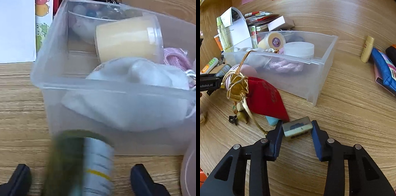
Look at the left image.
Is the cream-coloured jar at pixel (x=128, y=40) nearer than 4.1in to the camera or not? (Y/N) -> N
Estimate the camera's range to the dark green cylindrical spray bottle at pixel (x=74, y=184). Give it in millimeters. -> 81mm
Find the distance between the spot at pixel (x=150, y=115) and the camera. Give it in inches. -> 4.0in
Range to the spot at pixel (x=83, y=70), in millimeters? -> 212mm
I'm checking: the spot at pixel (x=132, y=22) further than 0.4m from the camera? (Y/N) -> N
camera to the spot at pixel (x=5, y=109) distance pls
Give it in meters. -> 0.154m
